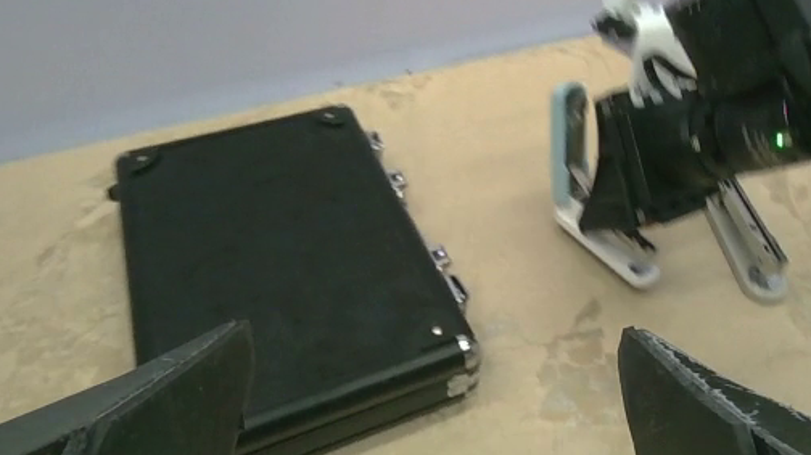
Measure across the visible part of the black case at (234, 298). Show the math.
Physical size: about 20.0 cm
Endpoints: (134, 334), (419, 234)
Apparent size = sqrt((419 - 134)^2 + (334 - 234)^2) = 302 px
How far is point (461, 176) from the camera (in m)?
0.603
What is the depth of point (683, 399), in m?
0.106
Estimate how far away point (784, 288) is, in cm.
51.1
